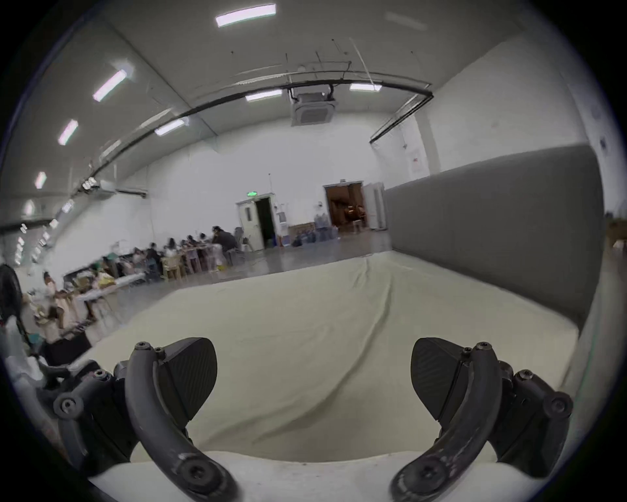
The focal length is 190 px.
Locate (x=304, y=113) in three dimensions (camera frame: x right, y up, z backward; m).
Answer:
(-0.211, 3.099, -3.437)

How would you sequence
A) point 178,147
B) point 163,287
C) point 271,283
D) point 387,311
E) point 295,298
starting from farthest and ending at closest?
1. point 178,147
2. point 163,287
3. point 271,283
4. point 295,298
5. point 387,311

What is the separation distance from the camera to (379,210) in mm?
6569

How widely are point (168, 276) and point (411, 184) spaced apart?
20.749 ft

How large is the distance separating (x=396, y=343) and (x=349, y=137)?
310.11 inches

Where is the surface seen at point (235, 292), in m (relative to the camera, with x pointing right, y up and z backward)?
(-0.517, -0.275, -1.149)

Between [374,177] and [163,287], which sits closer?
[163,287]

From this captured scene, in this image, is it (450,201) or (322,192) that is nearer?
(450,201)

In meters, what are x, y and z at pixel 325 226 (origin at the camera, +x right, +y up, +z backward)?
(0.453, 0.907, -6.861)

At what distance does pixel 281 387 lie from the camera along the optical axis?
371 millimetres

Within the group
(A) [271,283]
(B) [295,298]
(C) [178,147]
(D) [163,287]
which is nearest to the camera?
(B) [295,298]

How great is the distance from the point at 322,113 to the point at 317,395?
4808 mm

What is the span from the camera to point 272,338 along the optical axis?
0.60 m

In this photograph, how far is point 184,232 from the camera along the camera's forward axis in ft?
21.19

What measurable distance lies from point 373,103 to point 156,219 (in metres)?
10.17

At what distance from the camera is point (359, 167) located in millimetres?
6807

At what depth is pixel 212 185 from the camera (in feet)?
20.73

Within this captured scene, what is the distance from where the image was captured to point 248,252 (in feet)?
22.70

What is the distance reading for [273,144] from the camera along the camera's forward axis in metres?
6.32

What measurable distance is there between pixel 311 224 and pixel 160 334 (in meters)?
6.33

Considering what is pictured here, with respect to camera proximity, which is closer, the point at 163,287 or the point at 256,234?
the point at 163,287

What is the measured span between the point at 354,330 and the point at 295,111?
4332 millimetres

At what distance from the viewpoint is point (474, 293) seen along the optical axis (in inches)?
20.87
